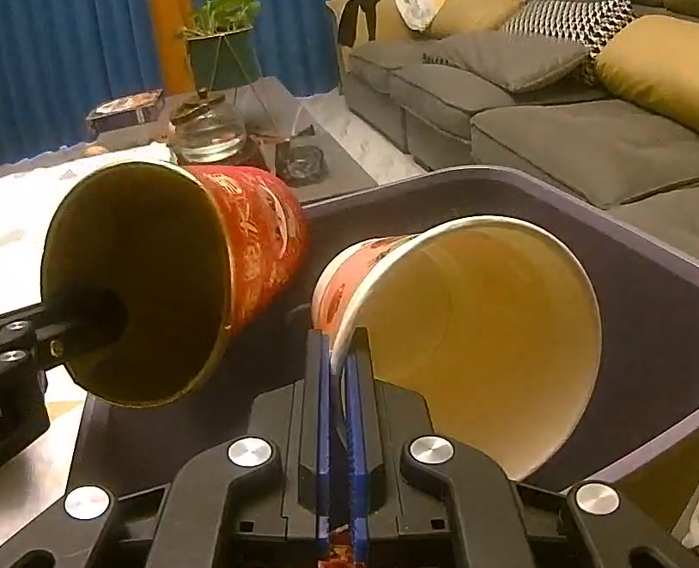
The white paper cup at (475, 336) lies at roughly 16.1 cm from the camera.
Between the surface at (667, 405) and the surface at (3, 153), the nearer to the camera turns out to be the surface at (667, 405).
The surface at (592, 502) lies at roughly 6.9 cm from the camera.
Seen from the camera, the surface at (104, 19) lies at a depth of 257.5 cm.
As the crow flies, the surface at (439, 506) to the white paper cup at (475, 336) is 9.0 cm.
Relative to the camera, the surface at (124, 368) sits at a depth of 15.5 cm.
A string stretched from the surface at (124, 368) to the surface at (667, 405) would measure 19.8 cm.
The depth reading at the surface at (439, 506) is 7.6 cm.
